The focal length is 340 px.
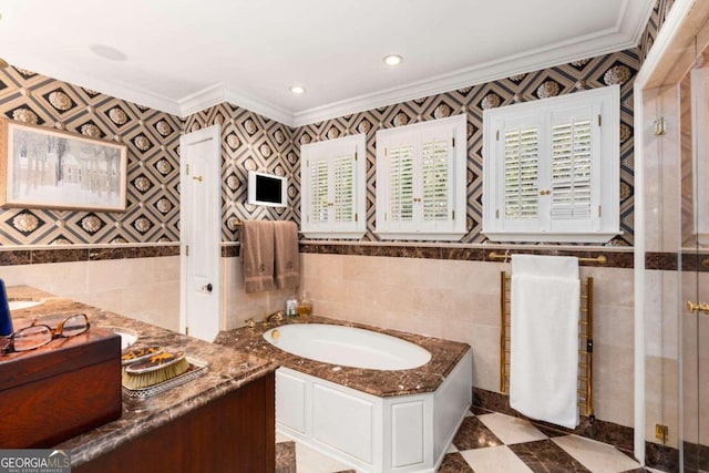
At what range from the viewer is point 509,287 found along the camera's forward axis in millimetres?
2486

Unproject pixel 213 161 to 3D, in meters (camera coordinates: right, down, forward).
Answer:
(-1.24, -0.66, 3.00)

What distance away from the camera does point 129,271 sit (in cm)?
287

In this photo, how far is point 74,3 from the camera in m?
1.83

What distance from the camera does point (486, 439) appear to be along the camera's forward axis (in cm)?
224

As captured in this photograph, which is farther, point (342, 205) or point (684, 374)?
point (342, 205)

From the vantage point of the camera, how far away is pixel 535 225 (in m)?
2.37

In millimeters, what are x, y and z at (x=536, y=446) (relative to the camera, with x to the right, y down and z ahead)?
(1153, 1332, 2166)

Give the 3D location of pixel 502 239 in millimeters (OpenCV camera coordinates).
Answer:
(1086, 24, 2512)

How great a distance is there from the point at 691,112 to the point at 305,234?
2954mm

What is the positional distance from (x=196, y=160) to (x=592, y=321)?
132 inches

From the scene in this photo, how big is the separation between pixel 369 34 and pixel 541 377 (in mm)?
2466

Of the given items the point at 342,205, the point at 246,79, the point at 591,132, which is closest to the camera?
the point at 591,132

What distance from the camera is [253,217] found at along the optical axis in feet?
10.5

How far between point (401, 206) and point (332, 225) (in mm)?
751

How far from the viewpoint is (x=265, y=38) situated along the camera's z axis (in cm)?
216

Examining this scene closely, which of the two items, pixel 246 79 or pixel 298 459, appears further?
pixel 246 79

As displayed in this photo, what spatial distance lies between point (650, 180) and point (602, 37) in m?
0.93

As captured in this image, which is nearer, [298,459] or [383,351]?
[298,459]

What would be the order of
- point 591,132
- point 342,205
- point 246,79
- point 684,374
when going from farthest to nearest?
point 342,205
point 246,79
point 591,132
point 684,374

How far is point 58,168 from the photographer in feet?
8.11

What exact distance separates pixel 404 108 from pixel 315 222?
1378 mm

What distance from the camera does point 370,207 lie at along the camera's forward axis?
10.3 ft
